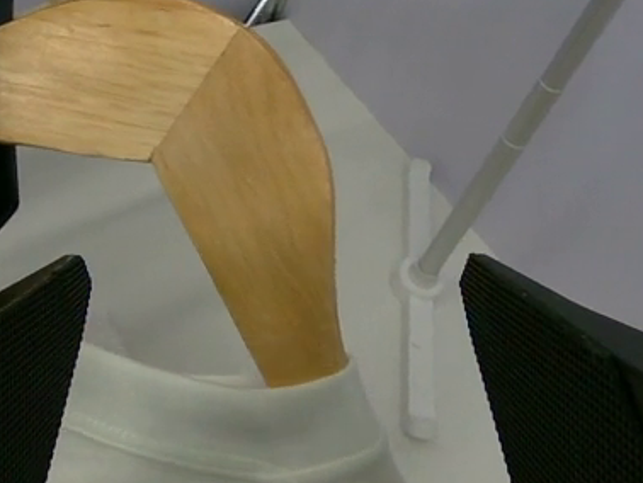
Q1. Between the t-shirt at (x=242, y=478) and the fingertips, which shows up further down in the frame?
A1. The t-shirt at (x=242, y=478).

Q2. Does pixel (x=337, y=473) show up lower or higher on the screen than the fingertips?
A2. Lower.

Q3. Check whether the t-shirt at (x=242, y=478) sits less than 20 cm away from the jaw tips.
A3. Yes.

